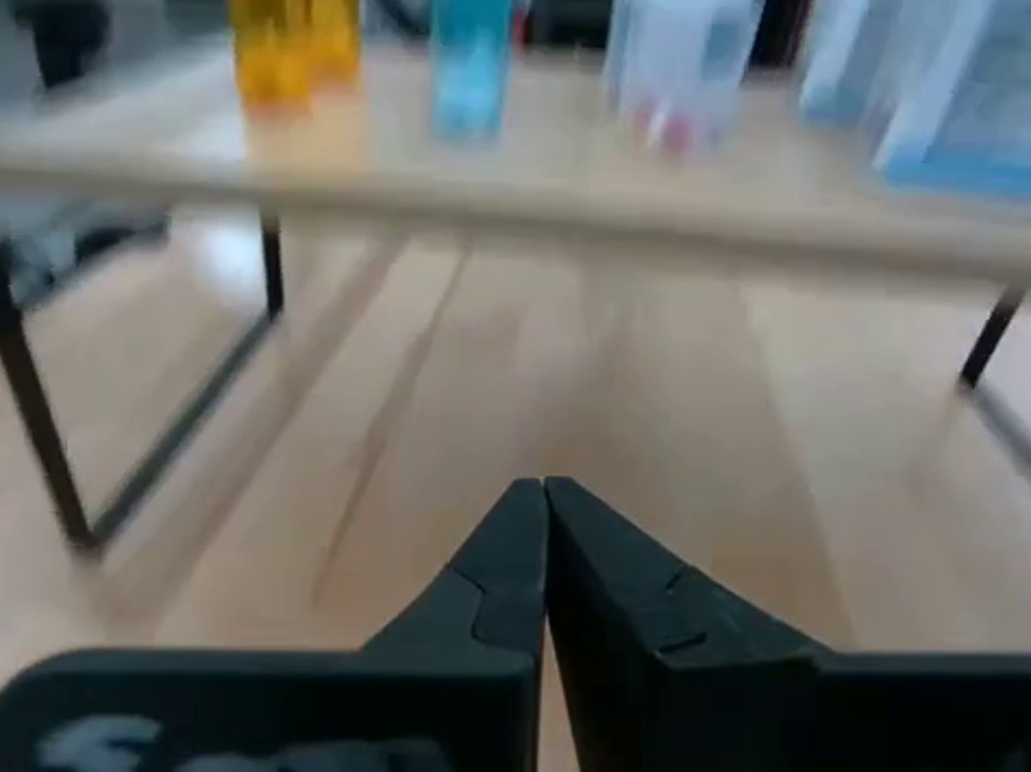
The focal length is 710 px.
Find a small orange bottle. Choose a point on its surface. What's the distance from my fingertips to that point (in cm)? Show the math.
Where the fingertips would meet: at (540, 503), depth ≈ 10.9 cm
Small orange bottle: at (281, 35), depth ≈ 20.7 cm
Forward = object depth − fingertip depth = 20.7 − 10.9 = 9.8 cm
Right of the fingertips ≈ -6.7 cm
Down from the fingertips ≈ -12.1 cm
Distance = √(forward² + right² + down²) = √(9.8² + (-6.7)² + (-12.1)²) = 17.0 cm
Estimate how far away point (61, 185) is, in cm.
17.4
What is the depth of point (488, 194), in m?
0.17
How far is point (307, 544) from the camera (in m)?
0.26
